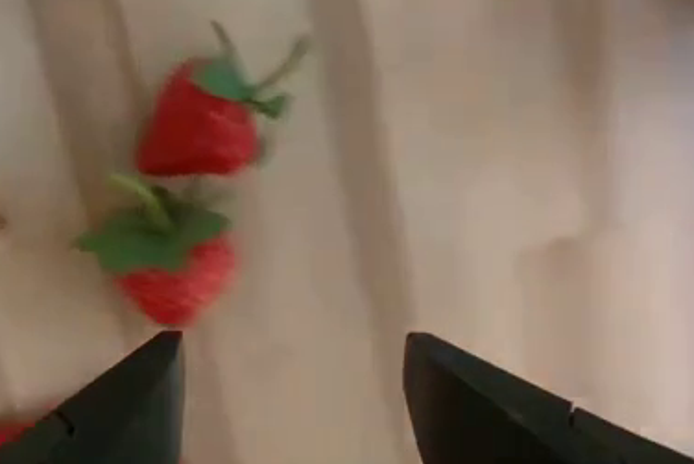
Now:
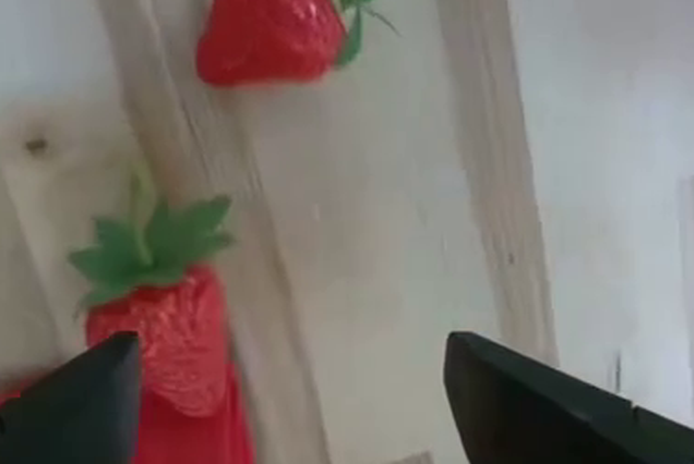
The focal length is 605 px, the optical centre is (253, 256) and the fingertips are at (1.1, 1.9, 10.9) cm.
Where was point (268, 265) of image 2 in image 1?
[196, 322]
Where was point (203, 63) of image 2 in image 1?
[143, 159]
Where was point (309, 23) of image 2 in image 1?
[231, 134]
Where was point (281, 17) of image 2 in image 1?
[209, 130]
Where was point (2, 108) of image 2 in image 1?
out of view
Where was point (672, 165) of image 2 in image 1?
[509, 240]
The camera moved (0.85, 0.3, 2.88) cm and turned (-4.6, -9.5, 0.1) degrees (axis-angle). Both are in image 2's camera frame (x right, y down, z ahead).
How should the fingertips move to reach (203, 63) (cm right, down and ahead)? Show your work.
In image 1: (143, 159)
Lens distortion: small
Without the rotation = (143, 159) rotated by (4.6, 9.5, -0.1) degrees = (243, 110)
Parallax in y = 110 − 63 = 47 px
Pixels from centre = 110 − 256 = -146 px
Depth = (focal length × move down − pixels from centre × move ahead) / parallax = (605 × 0.3 − (-146) × 2.88) / 47 = (181.5 − (-420.48)) / 47 = 601.98 / 47 = 12.8 cm
Right of the camera = (x − centre x) × depth / focal length = (203 − 253) × 12.8 / 605 = -1.1 cm
Down from the camera = (y − centre y) × depth / focal length = (63 − 256) × 12.8 / 605 = -4.1 cm
Offset = (right, down, depth) − fingertips = (-1.1, -4.1, 12.8) − (1.1, 1.9, 10.9) = (-2.2, -6.0, 1.9) cm
Between the fingers? no
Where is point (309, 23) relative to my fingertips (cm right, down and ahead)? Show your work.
In image 1: (231, 134)
Lens distortion: small
Without the rotation = (231, 134) rotated by (4.6, 9.5, -0.1) degrees = (332, 81)
Parallax in y = 81 − 23 = 58 px
Pixels from centre = 81 − 256 = -175 px
Depth = (focal length × move down − pixels from centre × move ahead) / parallax = (605 × 0.3 − (-175) × 2.88) / 58 = (181.5 − (-504)) / 58 = 685.5 / 58 = 11.8 cm
Right of the camera = (x − centre x) × depth / focal length = (309 − 253) × 11.8 / 605 = 1.1 cm
Down from the camera = (y − centre y) × depth / focal length = (23 − 256) × 11.8 / 605 = -4.5 cm
Offset = (right, down, depth) − fingertips = (1.1, -4.5, 11.8) − (1.1, 1.9, 10.9) = (0.0, -6.4, 0.9) cm
Between the fingers? no
